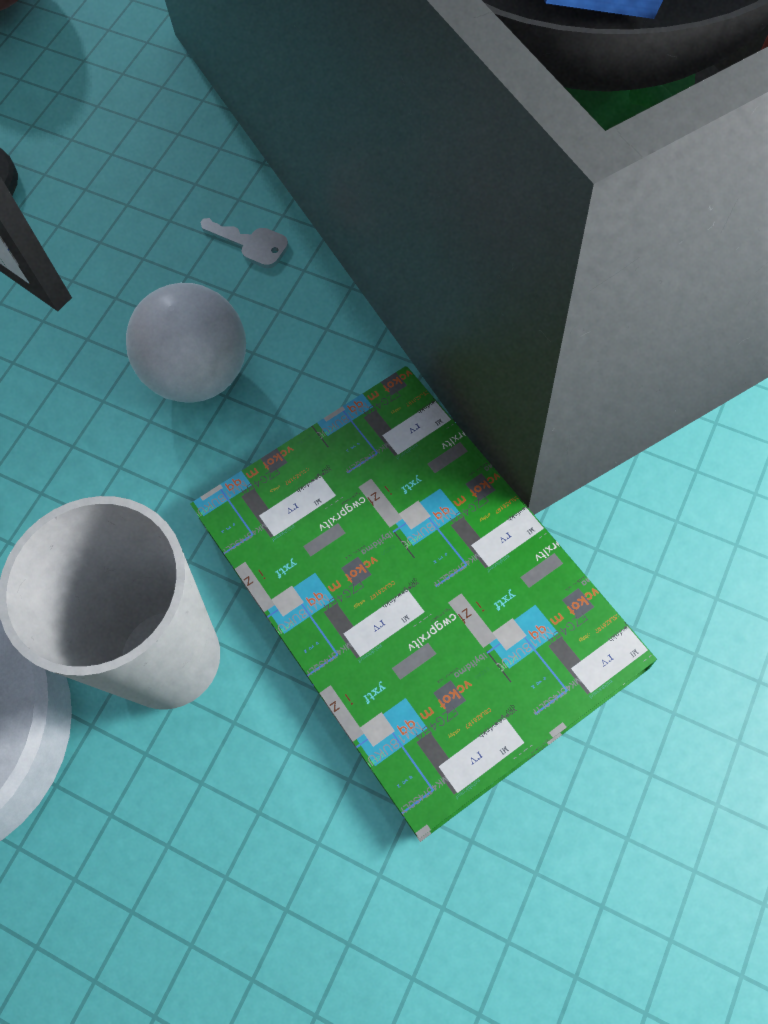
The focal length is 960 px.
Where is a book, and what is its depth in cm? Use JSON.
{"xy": [420, 598], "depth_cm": 41.4}
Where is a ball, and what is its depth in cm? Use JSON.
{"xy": [186, 342], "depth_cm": 43.4}
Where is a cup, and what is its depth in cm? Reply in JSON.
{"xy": [110, 603], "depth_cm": 40.5}
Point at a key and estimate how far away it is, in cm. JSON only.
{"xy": [253, 243], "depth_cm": 51.5}
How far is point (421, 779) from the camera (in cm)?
38.4
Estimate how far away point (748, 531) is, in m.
0.437
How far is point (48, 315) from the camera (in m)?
0.508
